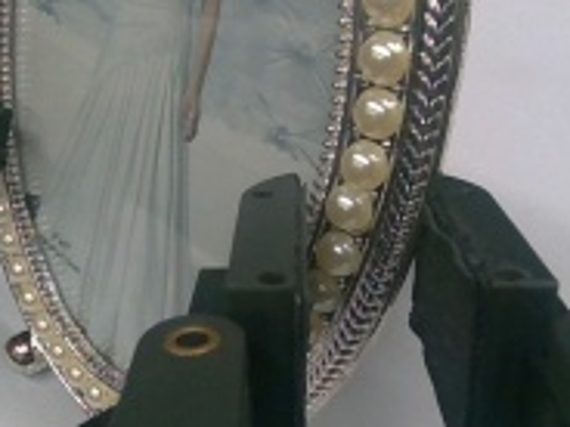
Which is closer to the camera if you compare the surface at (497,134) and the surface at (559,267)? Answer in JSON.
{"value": "surface at (559,267)"}
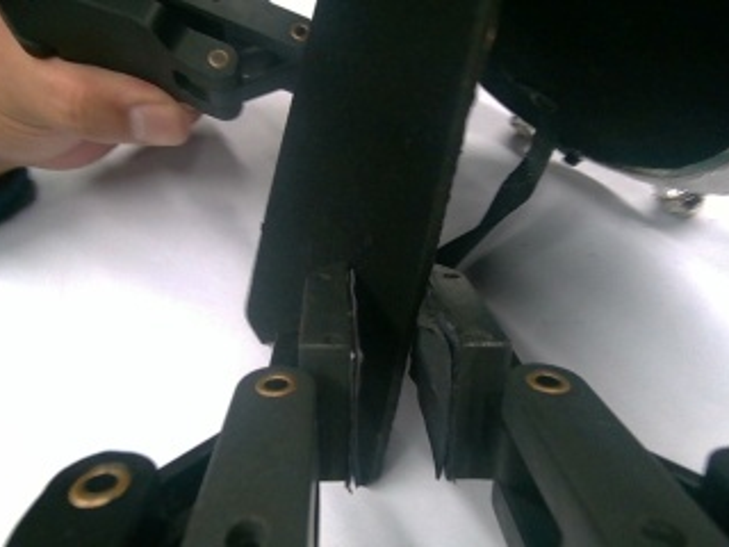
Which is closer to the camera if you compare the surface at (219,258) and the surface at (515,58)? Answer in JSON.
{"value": "surface at (515,58)"}
